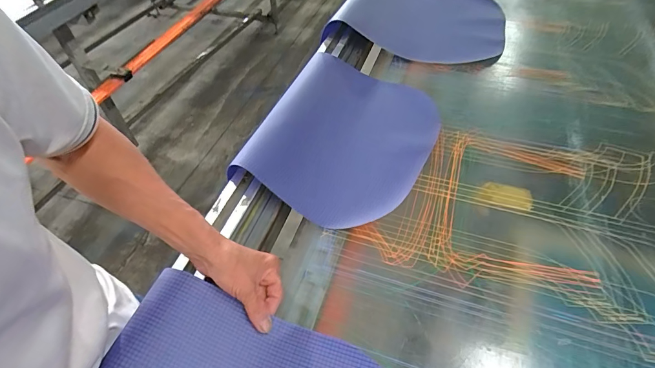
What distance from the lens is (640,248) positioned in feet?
1.62

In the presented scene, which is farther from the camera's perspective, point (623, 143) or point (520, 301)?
point (623, 143)

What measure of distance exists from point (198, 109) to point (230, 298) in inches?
62.52

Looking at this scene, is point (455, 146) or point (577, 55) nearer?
point (455, 146)

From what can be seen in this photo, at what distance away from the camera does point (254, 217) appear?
1.786ft

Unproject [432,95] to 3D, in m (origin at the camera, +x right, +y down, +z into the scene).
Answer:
(0.207, -0.175, 0.727)

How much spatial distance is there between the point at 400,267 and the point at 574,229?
0.26 meters

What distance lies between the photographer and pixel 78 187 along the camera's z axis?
0.40 metres

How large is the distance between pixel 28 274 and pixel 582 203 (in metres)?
0.65

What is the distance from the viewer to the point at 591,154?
59.7 cm

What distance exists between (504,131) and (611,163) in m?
0.17

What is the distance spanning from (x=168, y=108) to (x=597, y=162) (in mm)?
1794

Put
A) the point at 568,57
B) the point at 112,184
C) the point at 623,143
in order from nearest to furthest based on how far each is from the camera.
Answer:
the point at 112,184, the point at 623,143, the point at 568,57

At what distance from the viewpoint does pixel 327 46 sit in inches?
32.69

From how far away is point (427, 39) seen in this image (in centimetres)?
98.0

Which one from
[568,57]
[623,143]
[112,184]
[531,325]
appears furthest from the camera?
[568,57]

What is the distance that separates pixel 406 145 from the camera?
631mm

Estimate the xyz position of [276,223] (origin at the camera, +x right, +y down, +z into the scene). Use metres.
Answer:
(-0.078, 0.060, 0.563)

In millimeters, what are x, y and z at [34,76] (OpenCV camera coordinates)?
(-215, -79, 270)

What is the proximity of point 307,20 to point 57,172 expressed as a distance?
7.258ft

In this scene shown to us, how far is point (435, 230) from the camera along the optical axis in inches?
20.69

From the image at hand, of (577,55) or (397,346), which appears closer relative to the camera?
(397,346)

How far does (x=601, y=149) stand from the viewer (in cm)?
60.4
